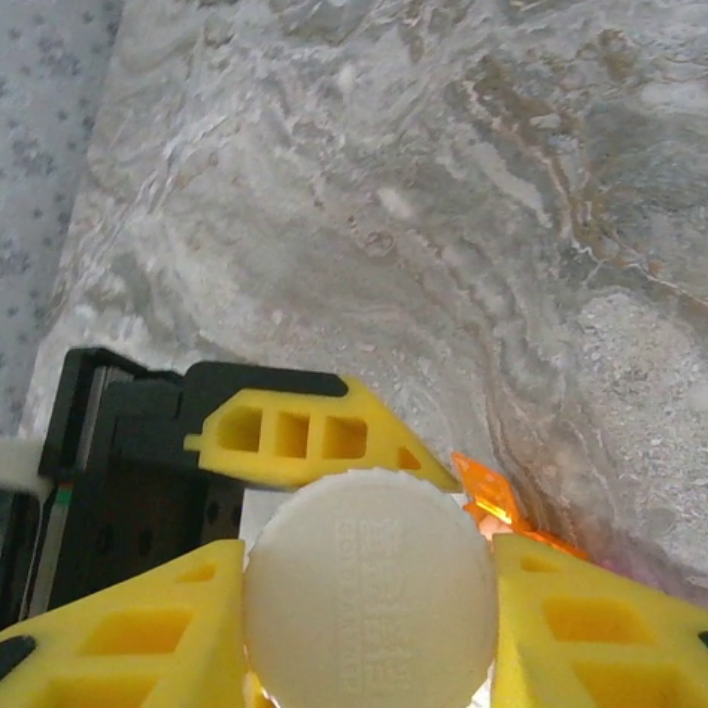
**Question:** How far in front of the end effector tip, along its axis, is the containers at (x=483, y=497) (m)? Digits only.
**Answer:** 0.139

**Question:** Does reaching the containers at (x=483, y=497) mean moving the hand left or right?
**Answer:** right

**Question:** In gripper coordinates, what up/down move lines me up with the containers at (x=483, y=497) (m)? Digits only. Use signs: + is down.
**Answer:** 0.099

